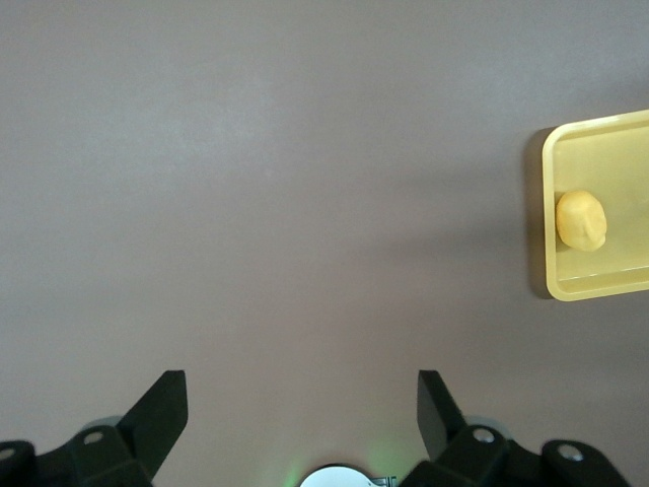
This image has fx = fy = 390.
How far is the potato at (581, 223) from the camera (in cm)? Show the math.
Physical size ≈ 8.8 cm
Edges: (581, 190), (581, 251)
Apparent size = 251 - 190 = 61 px
Distance = focal length · physical size / apparent size = 390 · 8.8 / 61 = 56.3 cm
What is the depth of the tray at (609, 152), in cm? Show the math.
Physical size ≈ 26.0 cm
Edges: (595, 120), (595, 296)
Apparent size = 296 - 120 = 176 px
Distance = focal length · physical size / apparent size = 390 · 26.0 / 176 = 57.6 cm
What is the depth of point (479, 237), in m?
0.596
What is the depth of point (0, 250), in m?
0.613
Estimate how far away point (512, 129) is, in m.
0.557
